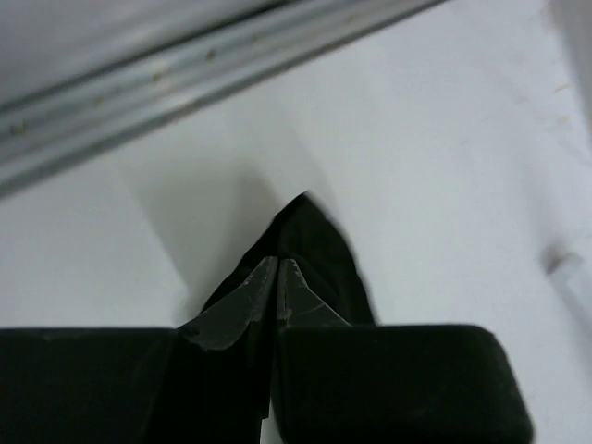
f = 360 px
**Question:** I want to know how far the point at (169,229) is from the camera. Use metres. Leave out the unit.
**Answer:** 0.266

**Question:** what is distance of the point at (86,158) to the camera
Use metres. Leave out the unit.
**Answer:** 0.249

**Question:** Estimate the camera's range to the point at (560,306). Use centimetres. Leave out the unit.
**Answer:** 41.6

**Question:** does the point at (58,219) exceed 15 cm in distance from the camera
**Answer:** yes

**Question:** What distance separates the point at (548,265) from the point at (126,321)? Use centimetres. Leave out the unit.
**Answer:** 43.4

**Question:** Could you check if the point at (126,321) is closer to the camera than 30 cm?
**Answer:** yes

